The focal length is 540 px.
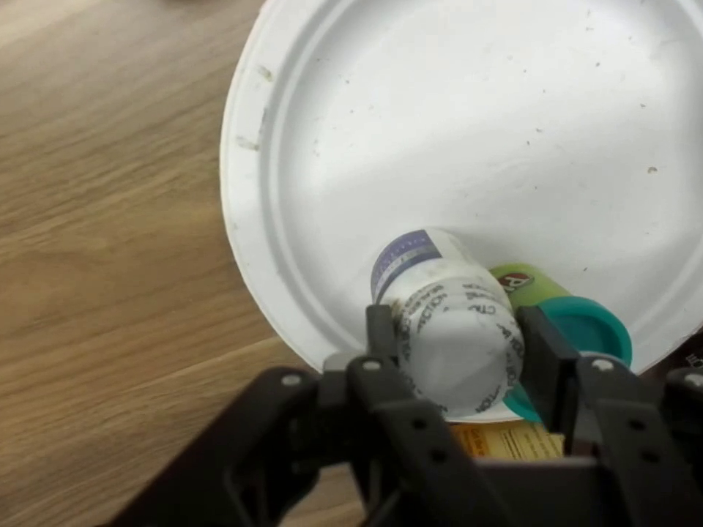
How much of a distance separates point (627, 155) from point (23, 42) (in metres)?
0.24

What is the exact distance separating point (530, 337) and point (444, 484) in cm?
8.2

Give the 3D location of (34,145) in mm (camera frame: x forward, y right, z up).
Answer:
(221, -129, 48)

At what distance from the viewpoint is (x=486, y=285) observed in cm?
16.3

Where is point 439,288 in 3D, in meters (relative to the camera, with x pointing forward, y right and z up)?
(0.159, 0.026, -0.008)

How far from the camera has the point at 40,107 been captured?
0.22 m

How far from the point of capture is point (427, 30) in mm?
204

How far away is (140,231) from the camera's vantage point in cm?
23.4

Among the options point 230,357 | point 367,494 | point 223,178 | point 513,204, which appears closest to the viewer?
point 367,494

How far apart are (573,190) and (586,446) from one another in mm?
144

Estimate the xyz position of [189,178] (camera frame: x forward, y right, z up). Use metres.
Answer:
(0.226, -0.068, 0.036)

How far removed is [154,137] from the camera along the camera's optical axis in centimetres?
22.0

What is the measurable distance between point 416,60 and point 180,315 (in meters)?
0.15

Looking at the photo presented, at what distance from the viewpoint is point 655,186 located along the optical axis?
0.23m

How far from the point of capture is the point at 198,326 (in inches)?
9.82

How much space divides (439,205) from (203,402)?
14.8 cm

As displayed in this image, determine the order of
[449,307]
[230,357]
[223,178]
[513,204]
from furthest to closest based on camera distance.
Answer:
[230,357] > [513,204] > [223,178] > [449,307]

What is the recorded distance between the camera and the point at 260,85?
0.633 ft

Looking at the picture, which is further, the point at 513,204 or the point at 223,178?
the point at 513,204

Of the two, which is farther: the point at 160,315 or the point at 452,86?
the point at 160,315

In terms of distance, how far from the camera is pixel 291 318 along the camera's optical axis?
0.22 meters

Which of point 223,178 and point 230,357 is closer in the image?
point 223,178

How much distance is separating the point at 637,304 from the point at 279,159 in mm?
169
